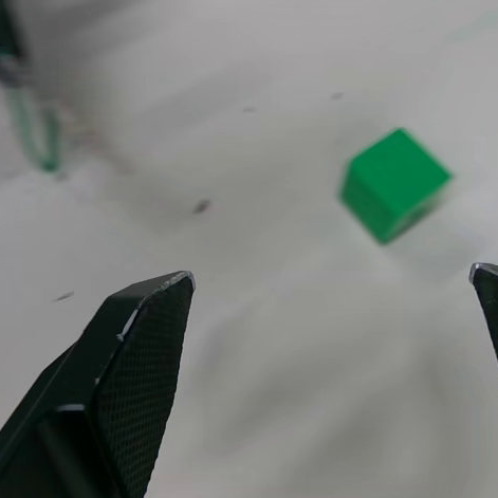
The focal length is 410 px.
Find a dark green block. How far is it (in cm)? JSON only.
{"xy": [393, 179], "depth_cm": 15.0}
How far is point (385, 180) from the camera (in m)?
0.150
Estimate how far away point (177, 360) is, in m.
0.091
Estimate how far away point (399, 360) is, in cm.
14.1
